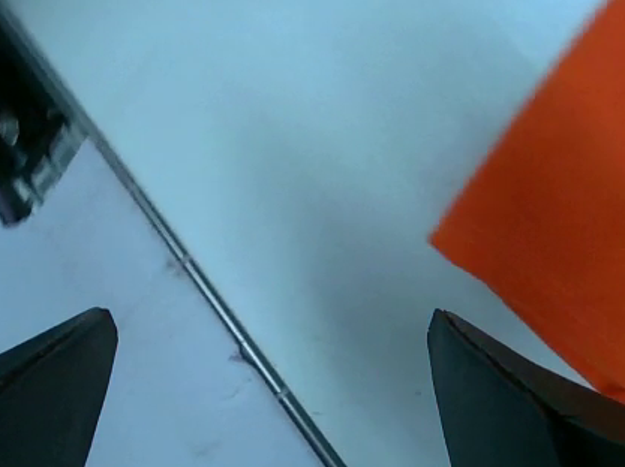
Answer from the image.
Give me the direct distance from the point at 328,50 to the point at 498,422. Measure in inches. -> 8.0 in
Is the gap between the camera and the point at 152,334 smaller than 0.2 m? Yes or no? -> no
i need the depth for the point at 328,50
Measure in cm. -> 26.6 cm
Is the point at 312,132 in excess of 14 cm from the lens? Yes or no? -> yes
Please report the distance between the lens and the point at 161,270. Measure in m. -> 0.348 m
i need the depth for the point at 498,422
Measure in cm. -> 10.0 cm
